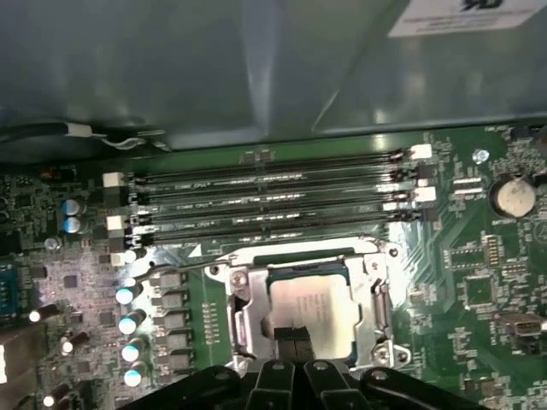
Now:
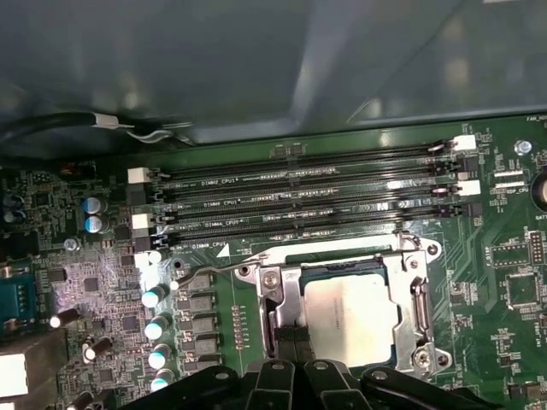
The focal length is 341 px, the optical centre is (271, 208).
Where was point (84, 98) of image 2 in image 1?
[54, 111]
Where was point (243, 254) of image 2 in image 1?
[213, 255]
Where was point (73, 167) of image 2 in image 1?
[54, 171]
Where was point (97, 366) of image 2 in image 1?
[76, 359]
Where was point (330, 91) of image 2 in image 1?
[284, 105]
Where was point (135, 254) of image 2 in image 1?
[112, 254]
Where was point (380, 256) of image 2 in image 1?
[343, 258]
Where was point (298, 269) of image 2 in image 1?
[265, 269]
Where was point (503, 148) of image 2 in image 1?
[462, 156]
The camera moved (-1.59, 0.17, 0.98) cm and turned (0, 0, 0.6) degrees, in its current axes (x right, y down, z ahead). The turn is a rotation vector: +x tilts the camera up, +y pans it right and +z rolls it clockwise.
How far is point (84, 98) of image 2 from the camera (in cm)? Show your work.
In image 1: (54, 111)
Lens distortion: small
Without the rotation = (54, 111) rotated by (0, 0, -0.6) degrees = (53, 113)
Parallax in x = 53 - 84 = -31 px
Pixels from centre = 53 - 271 = -218 px
Depth = (focal length · move right - pixels from centre · move ahead) / parallax = (341 · (-1.59) - (-218) · 0.98) / (-31) = (-542.19 - (-213.64)) / (-31) = -328.55 / (-31) = 10.6 cm
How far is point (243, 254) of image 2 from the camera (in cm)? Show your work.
In image 1: (213, 255)
Lens distortion: small
Without the rotation = (213, 255) rotated by (0, 0, -0.6) degrees = (213, 256)
Parallax in x = 213 - 243 = -30 px
Pixels from centre = 213 - 271 = -58 px
Depth = (focal length · move right - pixels from centre · move ahead) / parallax = (341 · (-1.59) - (-58) · 0.98) / (-30) = (-542.19 - (-56.84)) / (-30) = -485.35 / (-30) = 16.2 cm
